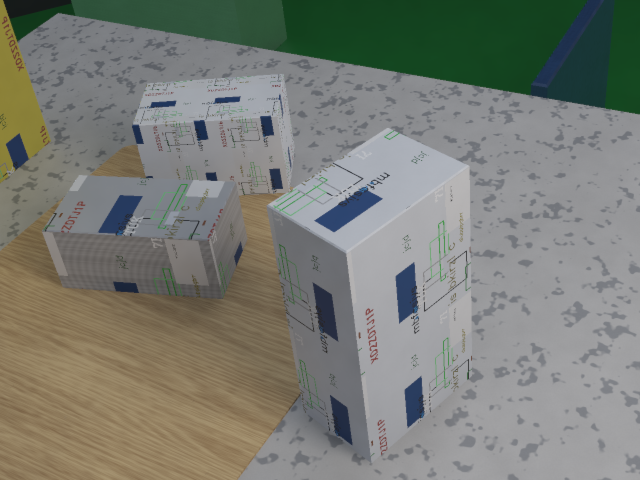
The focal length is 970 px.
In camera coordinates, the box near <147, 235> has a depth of 686 millimetres.
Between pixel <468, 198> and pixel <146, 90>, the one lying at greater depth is pixel <146, 90>.
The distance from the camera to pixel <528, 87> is 2455 millimetres.
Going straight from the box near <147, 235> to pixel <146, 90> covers 172 millimetres.
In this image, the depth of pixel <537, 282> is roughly 691 millimetres.
